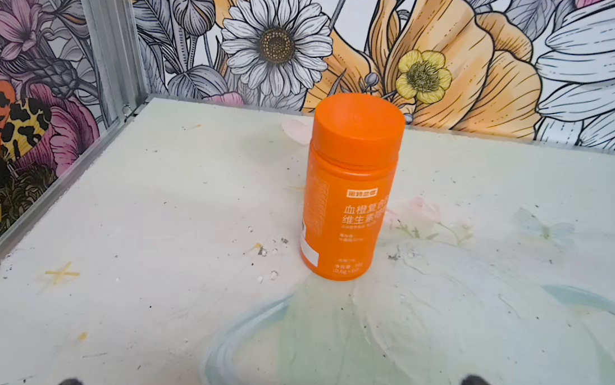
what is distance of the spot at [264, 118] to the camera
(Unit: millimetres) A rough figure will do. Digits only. 421
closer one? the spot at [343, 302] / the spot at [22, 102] spot at [343, 302]
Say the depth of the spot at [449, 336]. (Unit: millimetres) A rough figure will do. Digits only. 242
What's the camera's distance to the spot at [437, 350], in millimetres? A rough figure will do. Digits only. 234
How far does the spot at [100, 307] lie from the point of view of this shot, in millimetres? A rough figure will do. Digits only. 231
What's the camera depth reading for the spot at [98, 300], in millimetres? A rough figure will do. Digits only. 235
